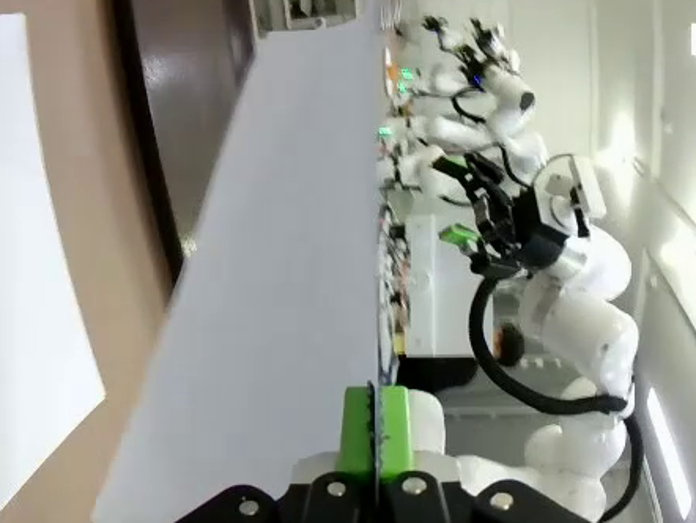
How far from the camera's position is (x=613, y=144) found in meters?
4.273

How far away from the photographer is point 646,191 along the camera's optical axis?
360.4 centimetres

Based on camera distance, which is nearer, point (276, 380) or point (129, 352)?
point (276, 380)

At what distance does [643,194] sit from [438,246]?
2.234m

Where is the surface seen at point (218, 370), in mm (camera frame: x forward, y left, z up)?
(189, 44, -38)

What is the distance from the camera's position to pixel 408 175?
7.645 ft

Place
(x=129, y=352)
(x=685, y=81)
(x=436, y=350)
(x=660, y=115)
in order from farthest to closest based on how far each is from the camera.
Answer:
(x=660, y=115), (x=685, y=81), (x=436, y=350), (x=129, y=352)

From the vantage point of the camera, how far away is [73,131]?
0.382 m

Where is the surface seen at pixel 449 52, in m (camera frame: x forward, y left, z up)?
(4.114, -0.782, 1.595)

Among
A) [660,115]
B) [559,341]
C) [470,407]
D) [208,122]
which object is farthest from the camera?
[470,407]

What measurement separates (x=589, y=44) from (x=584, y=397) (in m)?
4.437

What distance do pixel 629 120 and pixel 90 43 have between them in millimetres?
4210

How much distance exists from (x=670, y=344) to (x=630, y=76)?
193.0 centimetres

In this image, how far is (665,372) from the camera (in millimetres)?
3371

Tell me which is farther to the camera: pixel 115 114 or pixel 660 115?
pixel 660 115

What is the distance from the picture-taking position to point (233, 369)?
18.7cm

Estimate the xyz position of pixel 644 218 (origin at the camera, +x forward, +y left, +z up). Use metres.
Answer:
(3.674, -2.118, 0.292)

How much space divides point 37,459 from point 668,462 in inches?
152.19

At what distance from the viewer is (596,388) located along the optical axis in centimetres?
69.0

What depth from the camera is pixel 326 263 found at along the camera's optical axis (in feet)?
0.608

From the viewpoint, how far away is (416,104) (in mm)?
3909

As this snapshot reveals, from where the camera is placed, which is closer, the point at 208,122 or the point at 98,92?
the point at 98,92

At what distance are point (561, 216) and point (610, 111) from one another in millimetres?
4240
